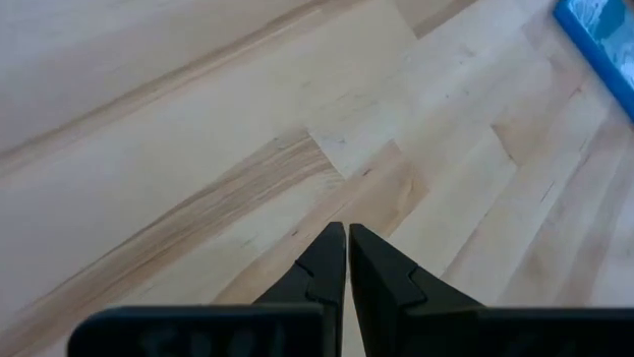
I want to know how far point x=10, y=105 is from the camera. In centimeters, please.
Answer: 13.7
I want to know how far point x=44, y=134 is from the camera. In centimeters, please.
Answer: 13.9
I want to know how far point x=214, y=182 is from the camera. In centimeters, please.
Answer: 16.5
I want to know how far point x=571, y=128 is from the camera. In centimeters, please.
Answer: 32.0
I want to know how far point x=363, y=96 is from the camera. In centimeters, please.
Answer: 21.9
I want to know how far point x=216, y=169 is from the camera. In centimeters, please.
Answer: 16.7
